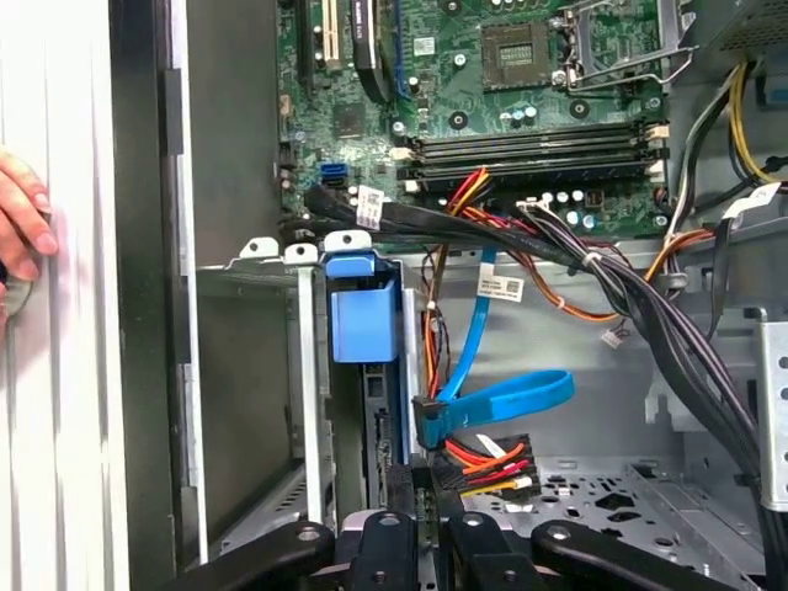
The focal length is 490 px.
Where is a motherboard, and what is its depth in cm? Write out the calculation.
Pixel: (406, 95)
Edge pixels: (280, 118), (666, 118)
Size in pixels = 666 - 280 = 386 px
True size ≈ 24.6 cm
Distance = focal length * true size / size in pixels = 490 * 24.6 / 386 = 31.2 cm
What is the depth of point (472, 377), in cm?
32.7
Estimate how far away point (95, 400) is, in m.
0.368
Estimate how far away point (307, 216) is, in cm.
31.5
